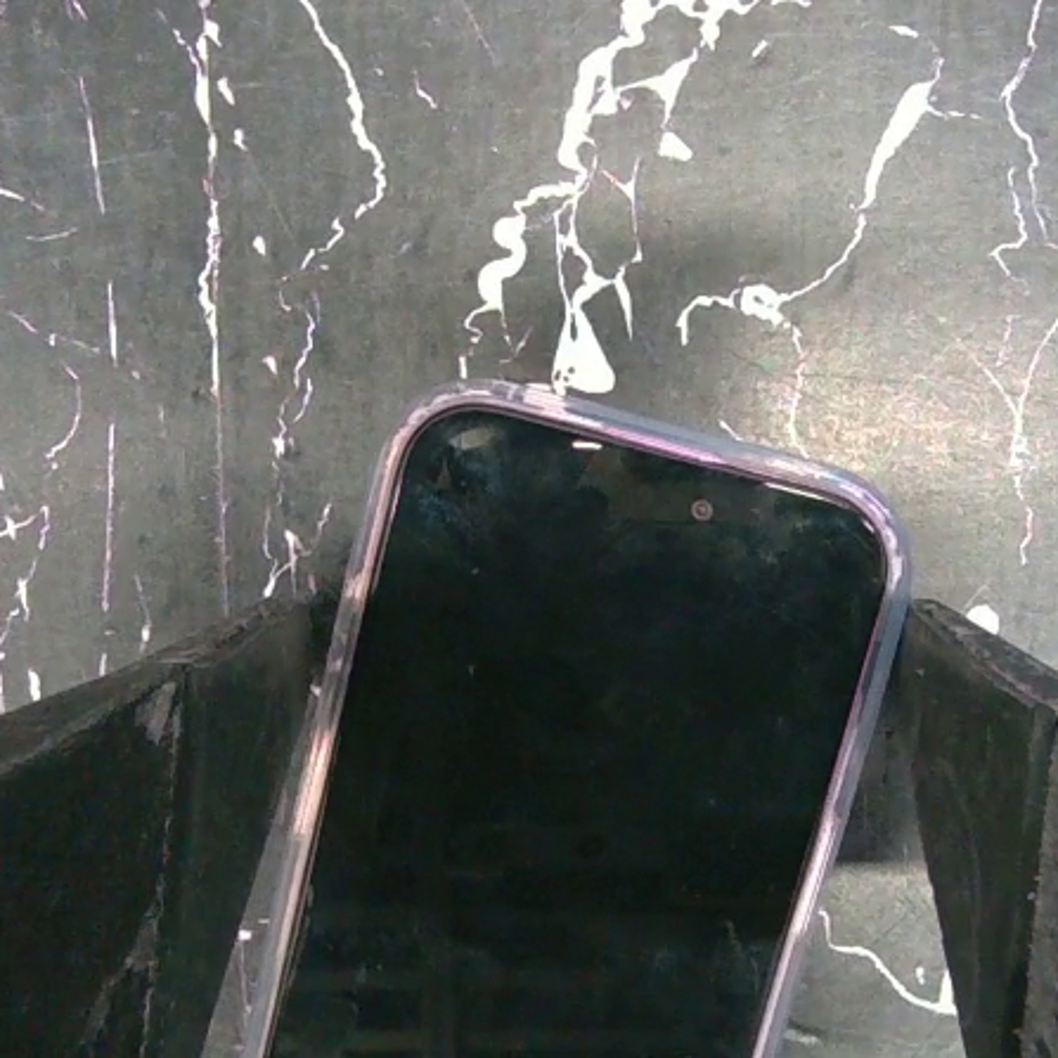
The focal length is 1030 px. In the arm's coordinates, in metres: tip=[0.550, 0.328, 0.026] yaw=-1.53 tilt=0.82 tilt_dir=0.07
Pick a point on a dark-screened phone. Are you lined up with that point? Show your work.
Dark-screened phone: pixel (618, 543)
Spot straight below the gripper: (593, 621)
Offset right in the image ≈ 0.003 m
Offset up in the image ≈ 0.012 m
Image right, in the arm's axes = (cos(yaw), sin(yaw)) = (cos(-1.53), sin(-1.53)) = (0.041, -0.999)
Image up, in the arm's axes = (-sin(yaw), cos(yaw)) = (0.999, 0.041)
Move = offset right · image right + offset up · image up = 0.003 · (0.041, -0.999) + 0.012 · (0.999, 0.041) = (0.012, -0.003) m
Target = tip + move = (0.550, 0.328) + (0.012, -0.003) = (0.562, 0.325) m
Distance to move = √(0.012² + (-0.003)²) = 0.012 m
Lined up (within 0.02 m)? 0.012 < 0.02, so yes
